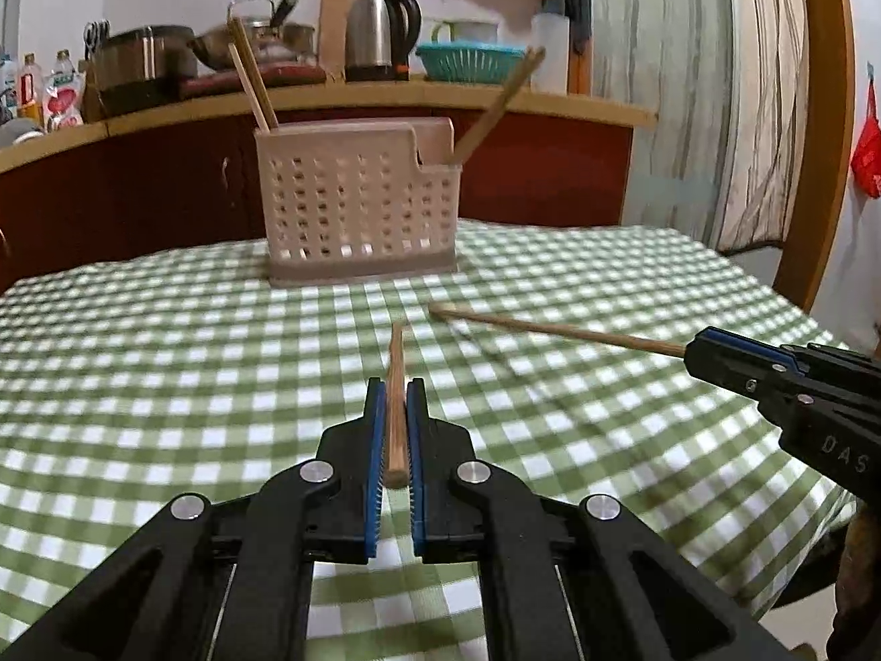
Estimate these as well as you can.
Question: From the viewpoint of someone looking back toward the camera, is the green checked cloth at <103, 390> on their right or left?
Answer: Right

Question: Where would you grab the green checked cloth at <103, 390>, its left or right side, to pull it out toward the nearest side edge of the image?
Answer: Left

